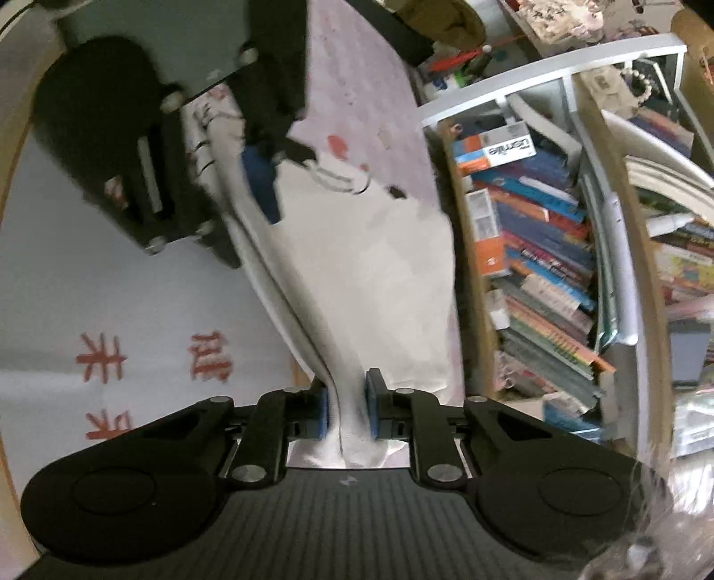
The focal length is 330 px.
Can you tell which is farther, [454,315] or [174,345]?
[454,315]

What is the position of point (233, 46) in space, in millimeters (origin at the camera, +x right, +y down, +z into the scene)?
(-43, -97, 97)

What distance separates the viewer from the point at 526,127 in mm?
451

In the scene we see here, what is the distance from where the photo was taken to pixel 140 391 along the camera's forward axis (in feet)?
0.45

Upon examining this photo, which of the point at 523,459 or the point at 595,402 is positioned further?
the point at 595,402

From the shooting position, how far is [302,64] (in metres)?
0.13

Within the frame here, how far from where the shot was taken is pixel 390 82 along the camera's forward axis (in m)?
0.49

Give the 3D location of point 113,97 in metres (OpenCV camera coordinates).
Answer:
(-0.072, -0.062, 0.070)

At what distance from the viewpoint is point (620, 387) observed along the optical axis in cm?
44.6

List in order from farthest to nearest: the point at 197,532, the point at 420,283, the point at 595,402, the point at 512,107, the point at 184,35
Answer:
the point at 512,107 → the point at 595,402 → the point at 420,283 → the point at 184,35 → the point at 197,532

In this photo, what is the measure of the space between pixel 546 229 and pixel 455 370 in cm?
29.6

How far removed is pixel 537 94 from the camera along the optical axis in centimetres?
50.0

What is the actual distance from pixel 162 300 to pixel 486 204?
1.672 ft

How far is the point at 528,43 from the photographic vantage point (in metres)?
0.59

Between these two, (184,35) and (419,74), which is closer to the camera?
(184,35)

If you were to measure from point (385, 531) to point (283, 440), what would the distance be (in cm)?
3.8

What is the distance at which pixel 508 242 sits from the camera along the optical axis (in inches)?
20.92

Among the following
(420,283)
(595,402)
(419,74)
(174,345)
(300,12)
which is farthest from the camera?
(419,74)

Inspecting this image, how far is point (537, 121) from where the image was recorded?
46.6 cm

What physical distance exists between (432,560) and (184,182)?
0.14m

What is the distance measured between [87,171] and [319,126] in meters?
0.26

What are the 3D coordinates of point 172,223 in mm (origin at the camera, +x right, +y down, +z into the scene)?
(-71, -31, 122)

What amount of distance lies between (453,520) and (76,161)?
12.8cm
